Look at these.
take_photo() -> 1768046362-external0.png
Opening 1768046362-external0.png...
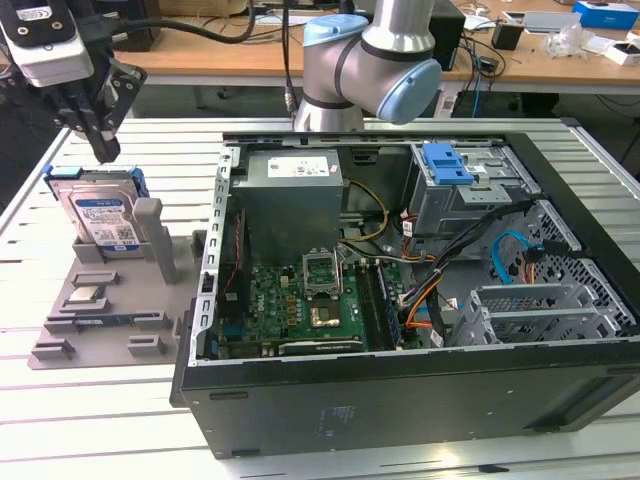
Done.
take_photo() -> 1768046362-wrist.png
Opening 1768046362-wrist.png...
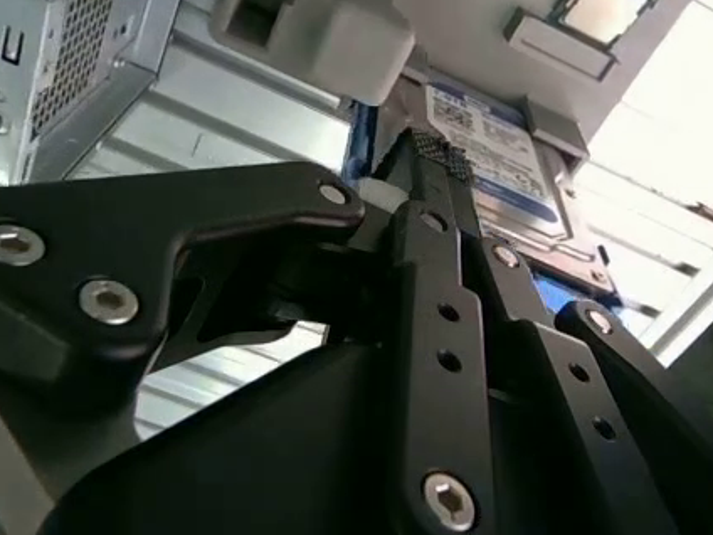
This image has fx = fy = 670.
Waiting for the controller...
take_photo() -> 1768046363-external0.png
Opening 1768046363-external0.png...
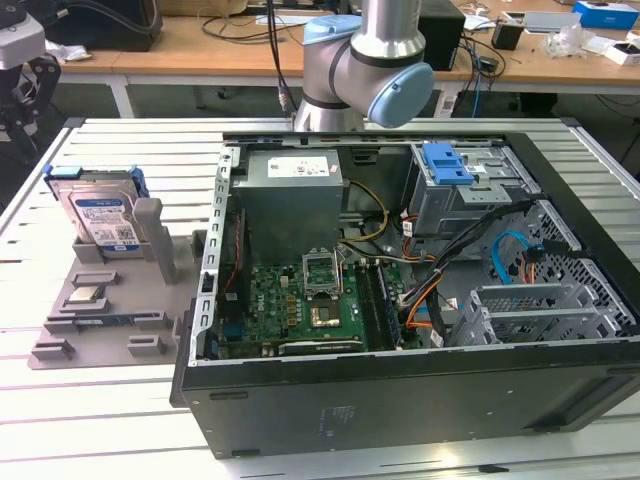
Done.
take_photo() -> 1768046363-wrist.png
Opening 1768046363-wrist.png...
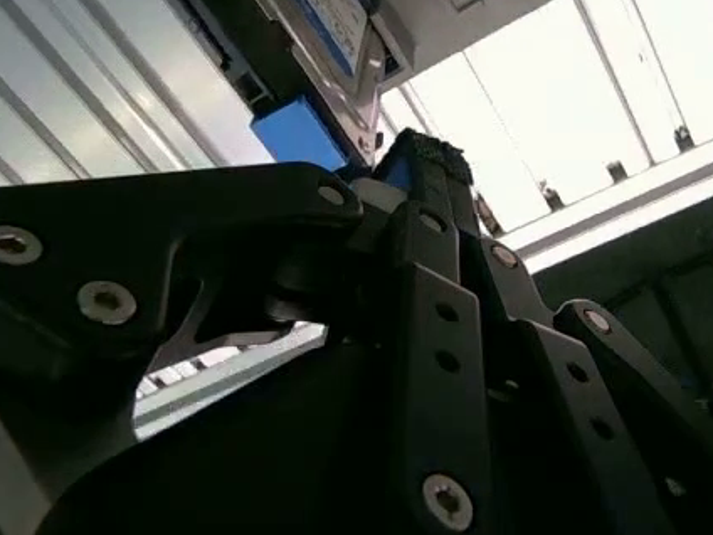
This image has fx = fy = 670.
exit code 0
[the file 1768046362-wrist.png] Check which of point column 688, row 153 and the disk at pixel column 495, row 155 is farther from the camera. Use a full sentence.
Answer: Between point column 688, row 153 and the disk at pixel column 495, row 155, the one lying at greater depth is point column 688, row 153.
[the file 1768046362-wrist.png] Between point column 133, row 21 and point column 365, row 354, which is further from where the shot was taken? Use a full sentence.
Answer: Between point column 365, row 354 and point column 133, row 21, the more distant from the lens is point column 133, row 21.
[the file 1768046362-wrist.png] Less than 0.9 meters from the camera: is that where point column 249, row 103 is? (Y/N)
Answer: Y
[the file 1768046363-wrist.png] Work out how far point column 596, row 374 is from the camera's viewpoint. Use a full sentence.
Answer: Seen from the camera, point column 596, row 374 lies at a depth of 0.096 meters.
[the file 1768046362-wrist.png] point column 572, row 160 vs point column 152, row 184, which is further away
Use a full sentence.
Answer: Of the pair point column 572, row 160 and point column 152, row 184, the one farther out is point column 572, row 160.
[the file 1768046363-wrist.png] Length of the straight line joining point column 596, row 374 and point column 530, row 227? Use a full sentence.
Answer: A string stretched from point column 596, row 374 to point column 530, row 227 would measure 0.323 meters.
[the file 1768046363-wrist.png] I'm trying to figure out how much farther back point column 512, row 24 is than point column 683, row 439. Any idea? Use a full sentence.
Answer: From the viewpoint, point column 512, row 24 is farther than point column 683, row 439 by approximately 0.238 meters.
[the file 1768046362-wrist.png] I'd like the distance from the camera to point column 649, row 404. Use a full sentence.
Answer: The camera sees point column 649, row 404 at a depth of 0.103 meters.
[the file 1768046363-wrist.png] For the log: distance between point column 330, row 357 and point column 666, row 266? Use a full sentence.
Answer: Taking depth into account, point column 330, row 357 and point column 666, row 266 are 1.454 meters apart.
